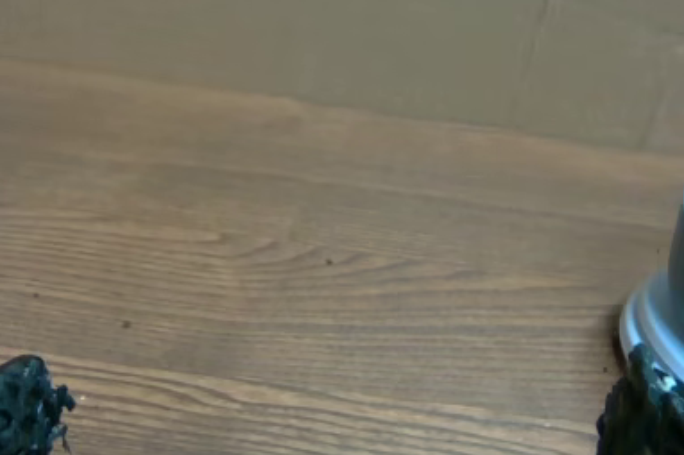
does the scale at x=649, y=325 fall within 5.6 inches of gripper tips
no
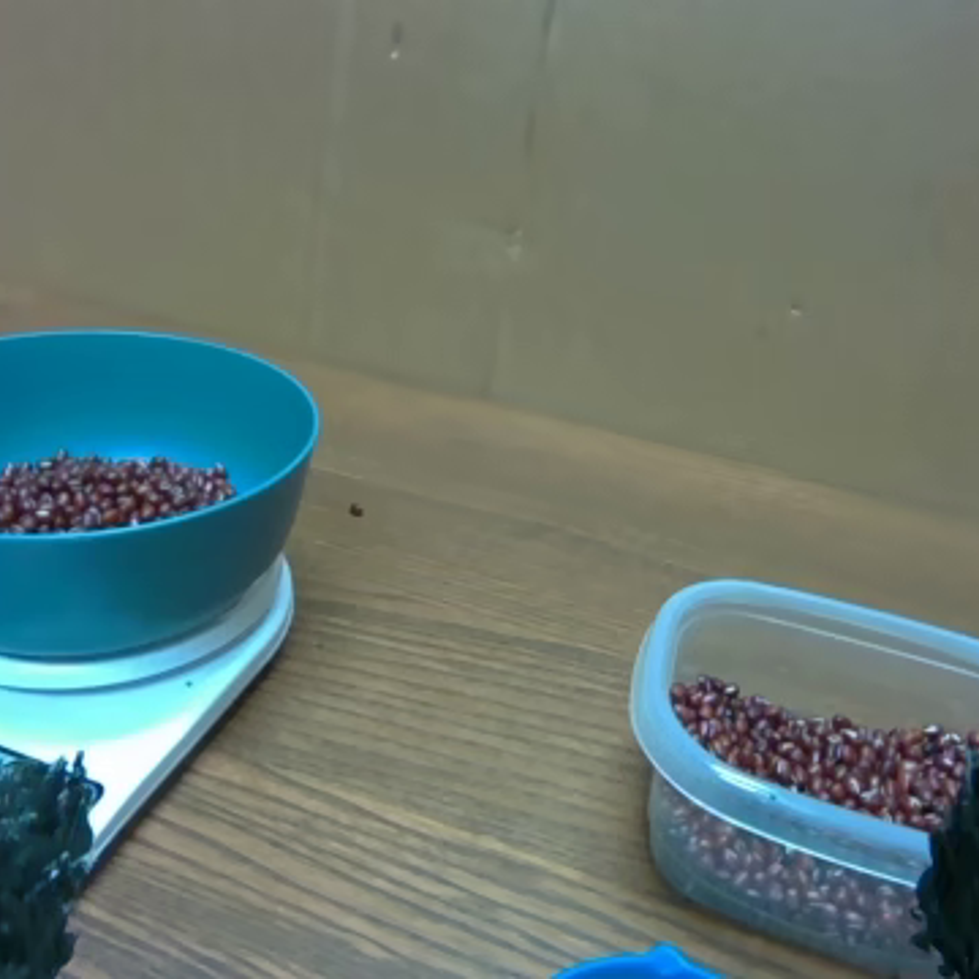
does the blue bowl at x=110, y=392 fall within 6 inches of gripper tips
no
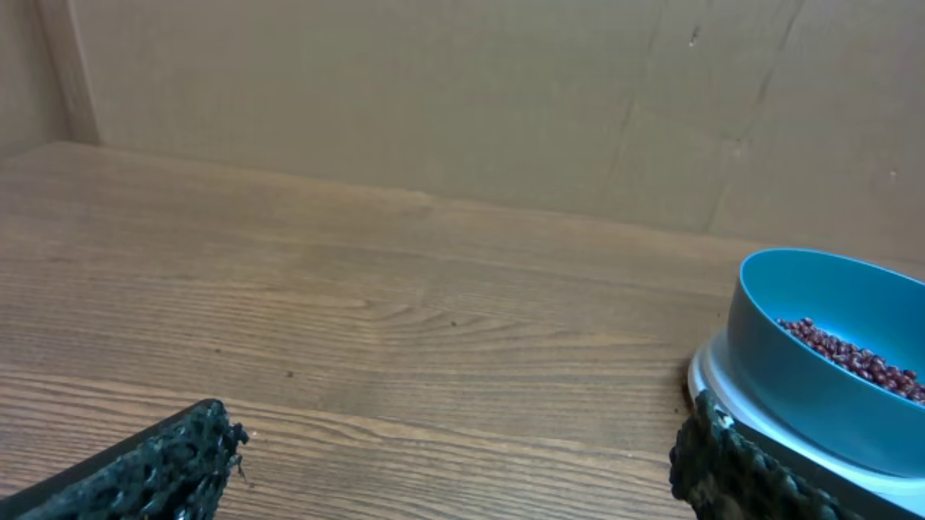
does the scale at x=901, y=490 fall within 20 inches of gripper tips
yes
